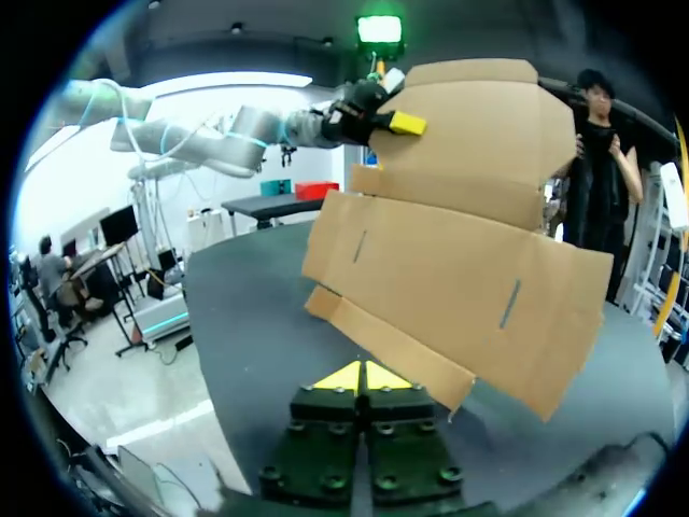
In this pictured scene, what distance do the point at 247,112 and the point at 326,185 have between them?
1.238 metres

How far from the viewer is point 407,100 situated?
0.234 meters

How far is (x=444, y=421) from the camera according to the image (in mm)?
161

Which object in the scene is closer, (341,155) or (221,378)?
(221,378)

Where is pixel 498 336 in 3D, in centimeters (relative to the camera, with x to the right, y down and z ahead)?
(11.6, 5.0, 15.7)

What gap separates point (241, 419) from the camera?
155 mm

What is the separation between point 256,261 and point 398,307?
14.87 inches

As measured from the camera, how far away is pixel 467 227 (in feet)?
0.627

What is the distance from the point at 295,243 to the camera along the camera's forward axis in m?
0.589

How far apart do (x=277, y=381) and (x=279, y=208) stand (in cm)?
125.9

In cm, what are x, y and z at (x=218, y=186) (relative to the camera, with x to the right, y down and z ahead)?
(-181.2, -114.4, 230.6)

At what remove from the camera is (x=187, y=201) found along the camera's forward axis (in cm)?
208.7

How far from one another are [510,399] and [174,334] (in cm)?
192.0

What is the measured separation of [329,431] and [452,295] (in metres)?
0.168

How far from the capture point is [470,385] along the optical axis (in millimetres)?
164

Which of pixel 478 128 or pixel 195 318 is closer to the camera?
pixel 478 128

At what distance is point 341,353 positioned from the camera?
24.4 centimetres

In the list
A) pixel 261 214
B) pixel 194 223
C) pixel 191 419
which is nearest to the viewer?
pixel 191 419

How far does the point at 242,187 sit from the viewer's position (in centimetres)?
255.0

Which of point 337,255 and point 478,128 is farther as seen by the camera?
point 337,255

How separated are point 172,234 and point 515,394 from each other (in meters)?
3.193

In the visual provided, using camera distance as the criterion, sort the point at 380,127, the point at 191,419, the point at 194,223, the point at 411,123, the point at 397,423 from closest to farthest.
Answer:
the point at 397,423 < the point at 411,123 < the point at 380,127 < the point at 191,419 < the point at 194,223

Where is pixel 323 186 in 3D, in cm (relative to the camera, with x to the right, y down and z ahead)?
(-25.4, -62.8, 148.4)
